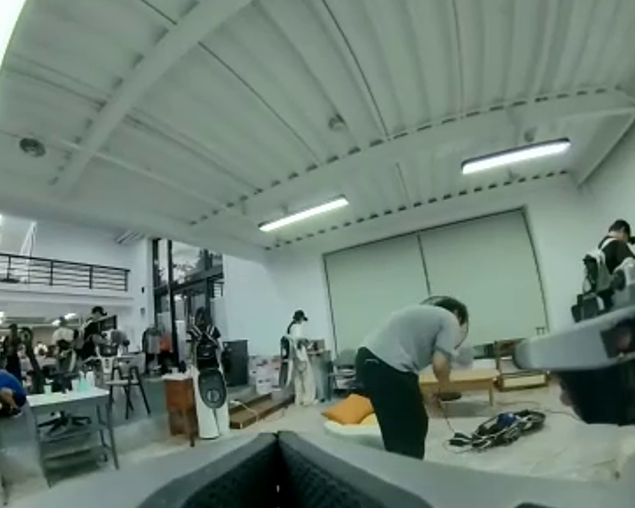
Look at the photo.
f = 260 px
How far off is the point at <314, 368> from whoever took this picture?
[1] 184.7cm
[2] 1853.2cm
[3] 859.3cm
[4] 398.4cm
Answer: 4
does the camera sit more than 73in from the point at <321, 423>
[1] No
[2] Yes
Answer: 2
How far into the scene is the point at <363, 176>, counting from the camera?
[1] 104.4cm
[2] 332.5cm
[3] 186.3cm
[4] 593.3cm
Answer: 2
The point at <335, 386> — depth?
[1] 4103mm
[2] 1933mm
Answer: 1
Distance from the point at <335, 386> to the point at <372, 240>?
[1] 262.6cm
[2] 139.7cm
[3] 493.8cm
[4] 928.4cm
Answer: 1
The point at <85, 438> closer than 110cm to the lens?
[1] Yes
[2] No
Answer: 2
